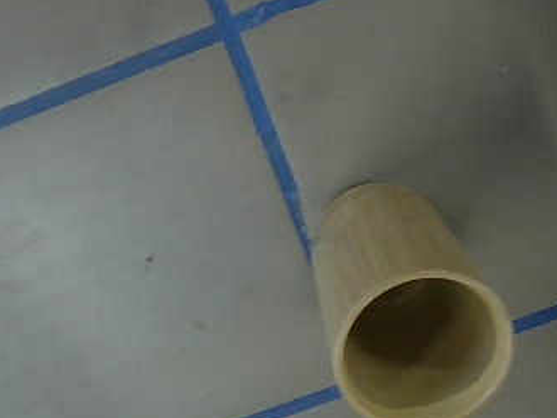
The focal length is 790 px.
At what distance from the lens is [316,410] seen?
0.512 meters

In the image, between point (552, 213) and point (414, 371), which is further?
point (552, 213)

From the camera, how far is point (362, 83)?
0.441m

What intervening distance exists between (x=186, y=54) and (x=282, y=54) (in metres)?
0.053

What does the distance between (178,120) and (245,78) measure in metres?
0.045

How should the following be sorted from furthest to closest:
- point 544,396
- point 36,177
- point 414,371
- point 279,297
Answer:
point 544,396 → point 279,297 → point 36,177 → point 414,371

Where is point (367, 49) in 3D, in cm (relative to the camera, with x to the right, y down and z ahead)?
(4.9, -8.9, 43.5)

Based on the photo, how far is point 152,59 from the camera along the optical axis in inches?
17.01

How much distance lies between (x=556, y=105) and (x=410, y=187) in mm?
96

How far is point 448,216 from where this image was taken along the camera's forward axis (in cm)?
47.1

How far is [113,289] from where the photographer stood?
1.568ft

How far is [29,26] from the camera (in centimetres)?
42.4

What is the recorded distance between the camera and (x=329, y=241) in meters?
0.449

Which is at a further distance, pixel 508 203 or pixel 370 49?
pixel 508 203

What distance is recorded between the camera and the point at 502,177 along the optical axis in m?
0.464

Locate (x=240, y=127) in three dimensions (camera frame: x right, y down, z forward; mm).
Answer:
(-22, -47, 447)

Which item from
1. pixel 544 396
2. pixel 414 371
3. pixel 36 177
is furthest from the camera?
pixel 544 396

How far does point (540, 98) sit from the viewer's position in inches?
17.64

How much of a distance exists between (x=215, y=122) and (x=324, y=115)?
0.063 metres

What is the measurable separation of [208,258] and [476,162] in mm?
169

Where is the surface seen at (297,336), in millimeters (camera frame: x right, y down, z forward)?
(12, 80, 494)

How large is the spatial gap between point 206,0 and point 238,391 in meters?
0.244

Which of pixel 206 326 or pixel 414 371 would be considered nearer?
pixel 414 371
